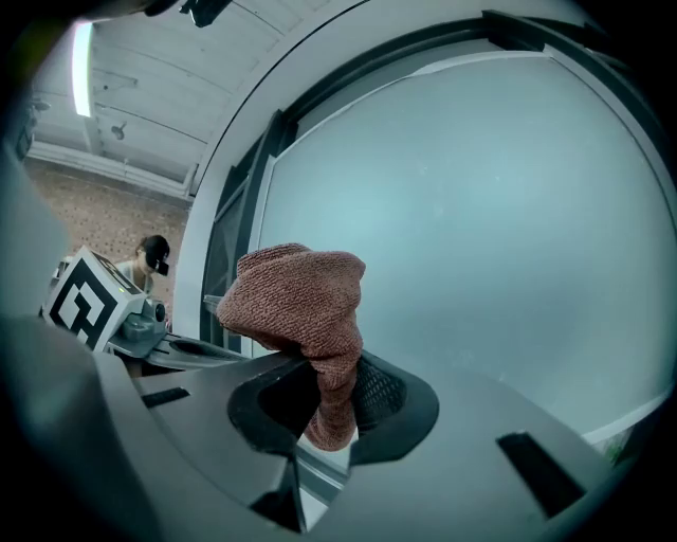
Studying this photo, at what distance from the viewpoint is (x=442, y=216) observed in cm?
29.7

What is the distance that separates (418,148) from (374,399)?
517 millimetres

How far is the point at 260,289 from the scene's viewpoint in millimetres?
71

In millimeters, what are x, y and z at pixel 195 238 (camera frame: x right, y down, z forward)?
(-1405, -290, 1248)

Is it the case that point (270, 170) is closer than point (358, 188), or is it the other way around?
point (358, 188)

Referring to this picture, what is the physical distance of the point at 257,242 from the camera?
78.6 centimetres

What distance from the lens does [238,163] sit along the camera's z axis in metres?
1.477

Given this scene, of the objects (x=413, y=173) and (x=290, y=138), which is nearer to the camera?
(x=413, y=173)

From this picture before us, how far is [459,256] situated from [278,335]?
0.336 meters

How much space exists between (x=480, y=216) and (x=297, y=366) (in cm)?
38.4

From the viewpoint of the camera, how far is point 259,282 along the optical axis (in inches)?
2.81

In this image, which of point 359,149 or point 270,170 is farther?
point 270,170

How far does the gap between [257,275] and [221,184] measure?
2101 mm

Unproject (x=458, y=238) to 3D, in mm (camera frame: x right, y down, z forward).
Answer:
(240, -59, 273)

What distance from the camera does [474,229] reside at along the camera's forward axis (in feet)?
0.837

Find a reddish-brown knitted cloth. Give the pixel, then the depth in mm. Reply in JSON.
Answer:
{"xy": [300, 301], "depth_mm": 73}

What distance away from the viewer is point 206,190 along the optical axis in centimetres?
133.3

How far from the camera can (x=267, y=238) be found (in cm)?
74.3
